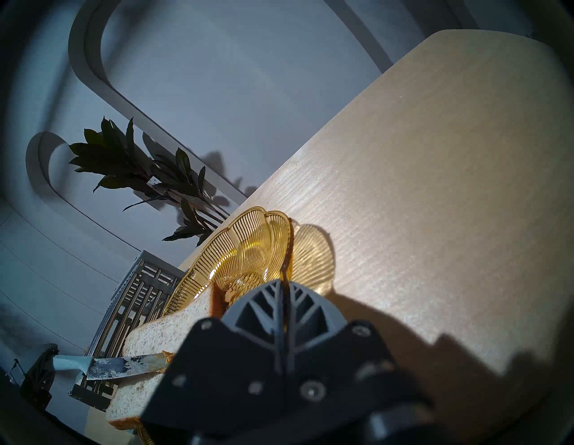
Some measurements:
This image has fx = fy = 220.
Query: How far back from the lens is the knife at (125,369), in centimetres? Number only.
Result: 16.5
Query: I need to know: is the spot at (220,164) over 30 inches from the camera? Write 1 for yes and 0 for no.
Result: 1
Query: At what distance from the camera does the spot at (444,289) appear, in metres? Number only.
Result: 0.087
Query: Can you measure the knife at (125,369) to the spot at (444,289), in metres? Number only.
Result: 0.251
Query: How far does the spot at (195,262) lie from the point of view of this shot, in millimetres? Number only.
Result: 228
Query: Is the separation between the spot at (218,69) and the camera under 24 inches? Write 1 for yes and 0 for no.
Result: 0
